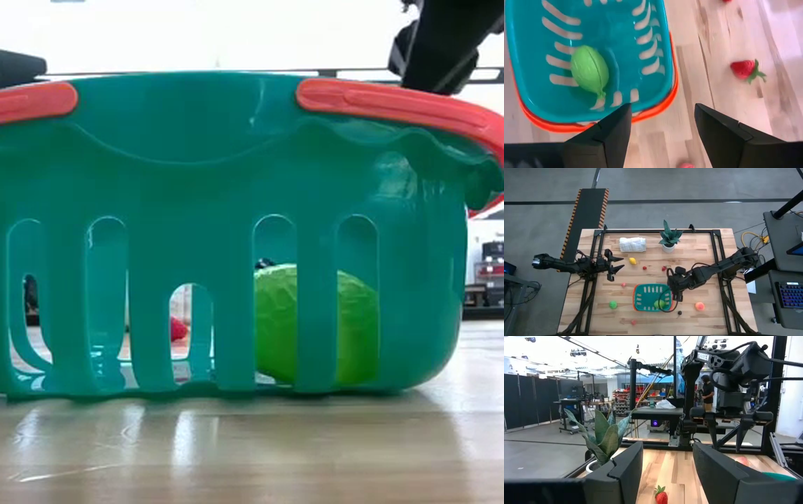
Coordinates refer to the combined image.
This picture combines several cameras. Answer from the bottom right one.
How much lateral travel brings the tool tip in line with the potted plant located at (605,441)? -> Left 11.8 centimetres
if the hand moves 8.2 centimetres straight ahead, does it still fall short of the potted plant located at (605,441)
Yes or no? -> Yes
